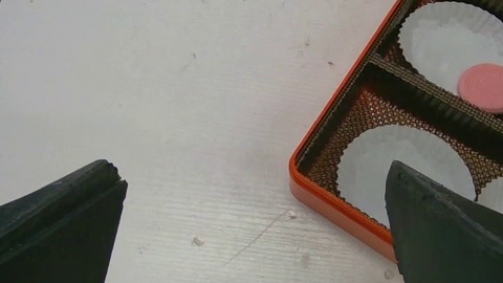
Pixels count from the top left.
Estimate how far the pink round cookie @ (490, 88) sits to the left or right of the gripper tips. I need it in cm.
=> 17.4 centimetres right
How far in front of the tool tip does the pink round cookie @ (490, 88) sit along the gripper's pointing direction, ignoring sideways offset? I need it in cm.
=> ~15.3 centimetres
